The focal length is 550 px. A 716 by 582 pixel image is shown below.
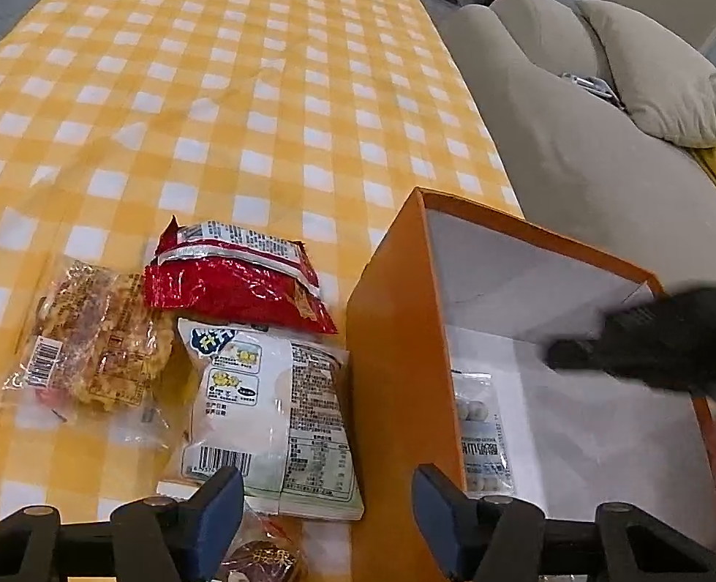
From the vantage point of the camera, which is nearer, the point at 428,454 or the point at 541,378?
the point at 428,454

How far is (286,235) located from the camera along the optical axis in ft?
1.35

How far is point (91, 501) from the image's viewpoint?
0.794 feet

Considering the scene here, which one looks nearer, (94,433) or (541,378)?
(94,433)

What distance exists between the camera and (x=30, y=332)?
0.26 m

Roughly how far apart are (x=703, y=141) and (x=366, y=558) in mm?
1166

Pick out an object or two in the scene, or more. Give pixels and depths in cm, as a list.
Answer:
- red bag [237, 282]: 32.2 cm
- grey sofa [581, 151]: 81.1 cm
- white bag [266, 414]: 26.6 cm

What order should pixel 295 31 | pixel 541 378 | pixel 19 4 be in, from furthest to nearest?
1. pixel 19 4
2. pixel 295 31
3. pixel 541 378

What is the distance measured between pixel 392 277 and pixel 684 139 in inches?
40.27

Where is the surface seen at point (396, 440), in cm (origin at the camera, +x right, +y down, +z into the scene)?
(2.0, 7.3, 26.1)

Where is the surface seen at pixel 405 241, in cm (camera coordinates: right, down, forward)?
(2.7, -2.8, 30.8)

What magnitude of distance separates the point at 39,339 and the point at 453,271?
0.862ft

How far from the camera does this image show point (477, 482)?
31.7cm

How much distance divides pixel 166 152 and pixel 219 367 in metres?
0.23

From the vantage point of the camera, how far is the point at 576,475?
14.81 inches

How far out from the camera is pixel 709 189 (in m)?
0.94

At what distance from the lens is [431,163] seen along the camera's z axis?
556 mm

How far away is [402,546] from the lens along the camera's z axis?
22.8 cm
